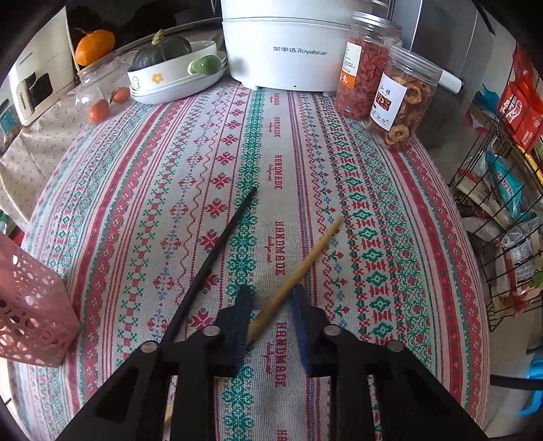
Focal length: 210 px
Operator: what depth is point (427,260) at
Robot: About 5.3 inches
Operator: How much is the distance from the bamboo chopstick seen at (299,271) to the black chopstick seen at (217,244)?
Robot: About 2.2 inches
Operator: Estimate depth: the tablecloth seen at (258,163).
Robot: About 7.0 inches
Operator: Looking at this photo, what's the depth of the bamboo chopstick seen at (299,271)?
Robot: About 5.2 inches
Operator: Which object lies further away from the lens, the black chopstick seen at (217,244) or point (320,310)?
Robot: The black chopstick seen at (217,244)
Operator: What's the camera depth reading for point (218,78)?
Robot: About 9.9 inches
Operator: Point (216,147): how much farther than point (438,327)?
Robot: About 3.1 inches
